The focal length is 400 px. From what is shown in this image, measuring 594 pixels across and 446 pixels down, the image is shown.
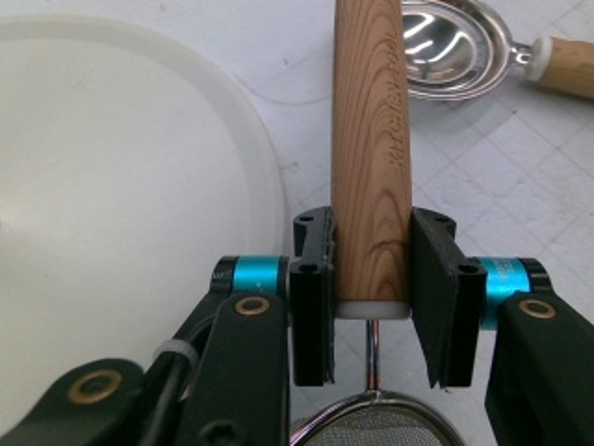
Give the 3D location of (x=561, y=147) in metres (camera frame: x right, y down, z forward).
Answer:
(0.108, -0.031, 0.155)

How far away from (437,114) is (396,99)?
87 millimetres

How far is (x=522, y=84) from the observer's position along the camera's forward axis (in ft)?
0.554

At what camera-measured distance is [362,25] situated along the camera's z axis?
0.093 m

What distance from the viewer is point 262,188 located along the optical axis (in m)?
0.142

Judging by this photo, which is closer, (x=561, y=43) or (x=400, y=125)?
(x=400, y=125)

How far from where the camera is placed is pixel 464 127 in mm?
161

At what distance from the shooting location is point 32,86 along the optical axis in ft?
0.544

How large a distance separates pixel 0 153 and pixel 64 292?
0.062m

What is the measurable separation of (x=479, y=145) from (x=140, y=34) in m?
0.150

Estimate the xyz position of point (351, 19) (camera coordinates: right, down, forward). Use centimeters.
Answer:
(1.3, -4.9, 9.5)

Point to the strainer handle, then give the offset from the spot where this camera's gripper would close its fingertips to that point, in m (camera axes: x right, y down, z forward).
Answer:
(368,140), offset (-0.005, -0.024, -0.027)

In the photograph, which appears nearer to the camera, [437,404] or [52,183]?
[437,404]

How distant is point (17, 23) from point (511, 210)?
219 millimetres

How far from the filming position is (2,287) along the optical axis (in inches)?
5.19

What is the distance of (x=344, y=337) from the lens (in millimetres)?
123

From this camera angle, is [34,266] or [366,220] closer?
[366,220]

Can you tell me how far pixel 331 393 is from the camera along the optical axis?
0.115 m
